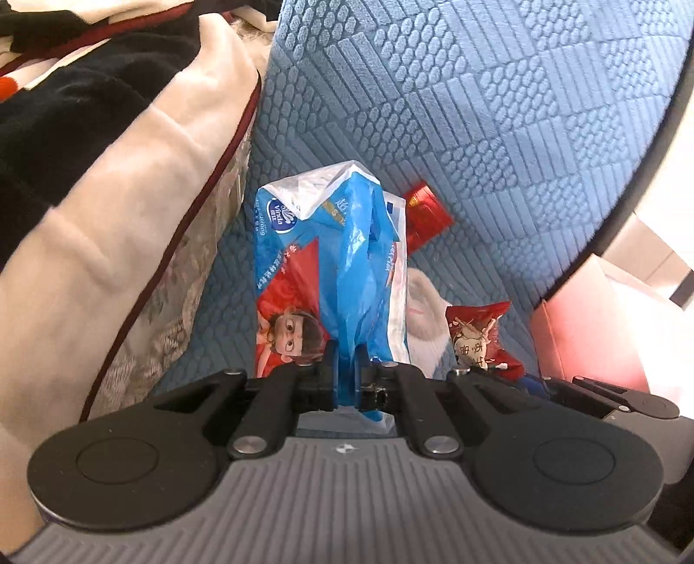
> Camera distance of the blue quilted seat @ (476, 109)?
231 mm
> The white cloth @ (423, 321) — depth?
297 mm
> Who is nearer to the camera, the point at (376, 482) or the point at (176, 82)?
The point at (376, 482)
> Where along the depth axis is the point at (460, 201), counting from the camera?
308 mm
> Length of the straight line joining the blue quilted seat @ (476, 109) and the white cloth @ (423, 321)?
197 mm
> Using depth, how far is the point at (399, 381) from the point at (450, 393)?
16 mm
